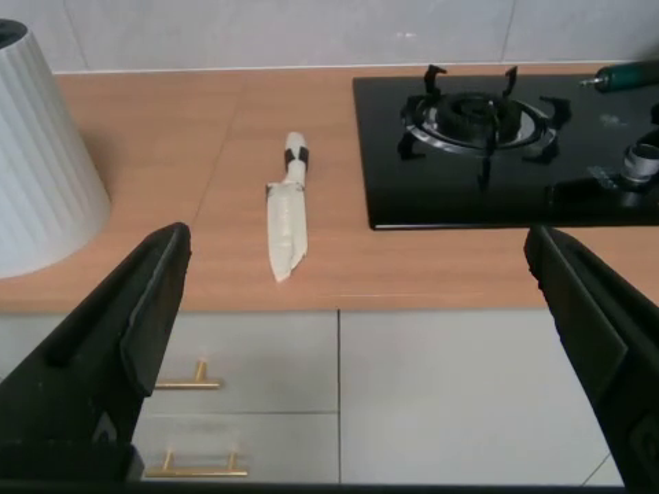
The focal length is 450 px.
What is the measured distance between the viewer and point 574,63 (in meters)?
0.837

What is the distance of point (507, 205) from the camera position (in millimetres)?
500

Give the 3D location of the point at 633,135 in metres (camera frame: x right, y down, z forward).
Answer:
(0.416, -0.153, 0.605)

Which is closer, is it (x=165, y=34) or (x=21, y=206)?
(x=21, y=206)

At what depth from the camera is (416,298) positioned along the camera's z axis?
16.39 inches

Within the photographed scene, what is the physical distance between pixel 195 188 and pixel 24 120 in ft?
0.646

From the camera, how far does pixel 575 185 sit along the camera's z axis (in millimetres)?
524

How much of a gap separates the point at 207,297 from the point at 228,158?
0.811 feet

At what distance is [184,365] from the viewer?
0.507 meters

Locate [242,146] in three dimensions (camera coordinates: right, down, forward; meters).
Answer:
(-0.121, -0.140, 0.615)

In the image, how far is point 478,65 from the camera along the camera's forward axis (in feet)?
2.799

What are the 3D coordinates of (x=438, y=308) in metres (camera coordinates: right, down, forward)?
(0.105, 0.059, 0.431)

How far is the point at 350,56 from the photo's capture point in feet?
2.777

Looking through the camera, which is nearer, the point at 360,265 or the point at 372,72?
the point at 360,265

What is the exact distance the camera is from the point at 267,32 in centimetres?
81.1

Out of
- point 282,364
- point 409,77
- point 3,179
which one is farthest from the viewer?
point 409,77

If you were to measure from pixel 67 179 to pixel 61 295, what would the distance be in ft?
0.368

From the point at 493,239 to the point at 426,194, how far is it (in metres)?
0.097

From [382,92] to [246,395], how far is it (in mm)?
511

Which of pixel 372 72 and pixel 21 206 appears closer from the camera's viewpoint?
pixel 21 206

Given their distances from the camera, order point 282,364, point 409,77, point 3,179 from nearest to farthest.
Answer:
point 3,179
point 282,364
point 409,77

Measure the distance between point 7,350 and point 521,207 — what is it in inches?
22.96

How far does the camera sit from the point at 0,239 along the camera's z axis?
39.7 centimetres
